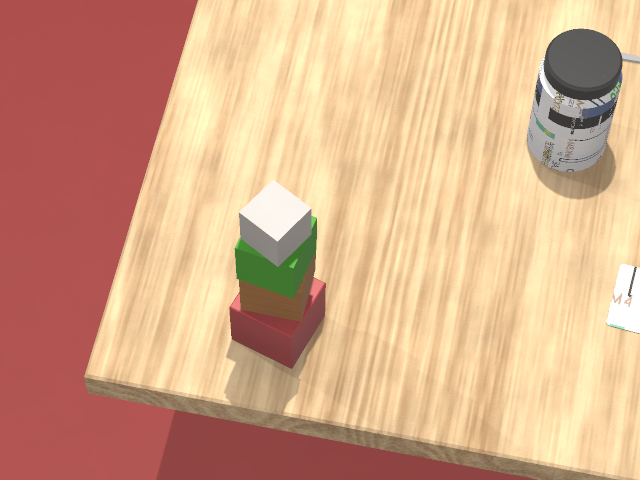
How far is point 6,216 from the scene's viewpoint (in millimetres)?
2231

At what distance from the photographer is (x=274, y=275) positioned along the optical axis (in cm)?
123.0

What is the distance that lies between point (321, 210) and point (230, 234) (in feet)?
0.234

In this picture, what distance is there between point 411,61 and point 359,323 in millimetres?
239

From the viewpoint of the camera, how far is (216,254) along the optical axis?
1.373 metres

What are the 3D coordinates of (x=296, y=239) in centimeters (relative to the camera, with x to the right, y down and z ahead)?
(-1.5, 0.0, 120.8)

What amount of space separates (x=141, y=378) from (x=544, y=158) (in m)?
0.349

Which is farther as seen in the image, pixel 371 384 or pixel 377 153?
pixel 377 153

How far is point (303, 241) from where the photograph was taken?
122.1 centimetres

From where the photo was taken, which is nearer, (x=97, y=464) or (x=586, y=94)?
(x=586, y=94)

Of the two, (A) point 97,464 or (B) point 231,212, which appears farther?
(A) point 97,464

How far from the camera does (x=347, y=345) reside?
1.336m

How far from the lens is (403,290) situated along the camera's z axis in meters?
1.359

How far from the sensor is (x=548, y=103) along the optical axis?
134.7cm

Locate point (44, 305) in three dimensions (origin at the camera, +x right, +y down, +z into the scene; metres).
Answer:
(-0.324, 0.077, 2.169)

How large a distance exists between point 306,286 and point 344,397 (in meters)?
0.094

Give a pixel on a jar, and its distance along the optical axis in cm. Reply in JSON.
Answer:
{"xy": [575, 100], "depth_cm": 133.1}

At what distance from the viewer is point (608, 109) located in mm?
1347
